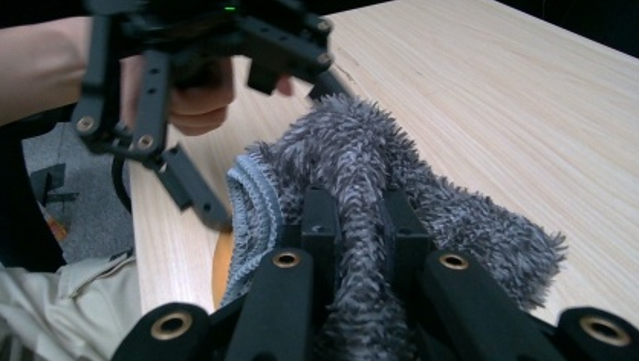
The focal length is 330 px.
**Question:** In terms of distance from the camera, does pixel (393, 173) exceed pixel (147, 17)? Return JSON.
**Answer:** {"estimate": false}

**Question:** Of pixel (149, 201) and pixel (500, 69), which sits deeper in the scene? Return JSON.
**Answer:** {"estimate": "pixel (500, 69)"}

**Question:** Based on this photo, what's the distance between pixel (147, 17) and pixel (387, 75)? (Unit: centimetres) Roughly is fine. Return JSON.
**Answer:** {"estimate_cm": 30}

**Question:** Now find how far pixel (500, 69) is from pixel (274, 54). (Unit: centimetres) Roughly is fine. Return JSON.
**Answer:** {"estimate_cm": 34}

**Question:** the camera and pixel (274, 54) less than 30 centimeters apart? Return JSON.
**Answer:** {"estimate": true}

